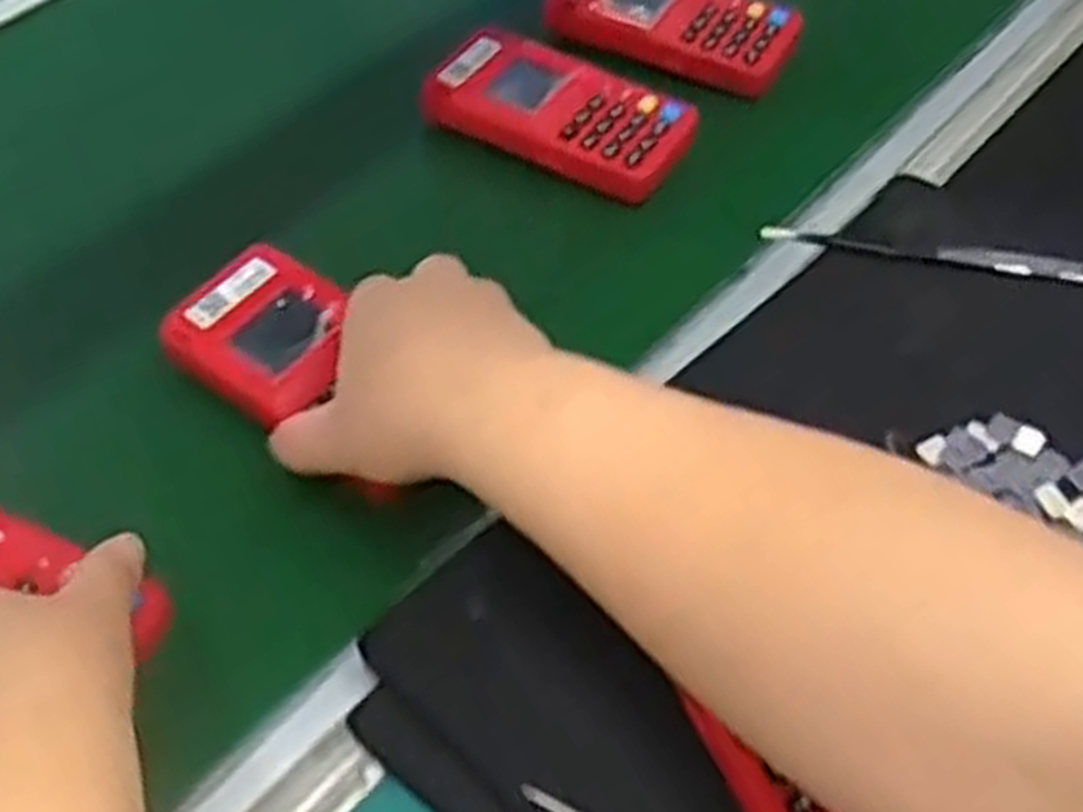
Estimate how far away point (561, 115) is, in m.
0.572
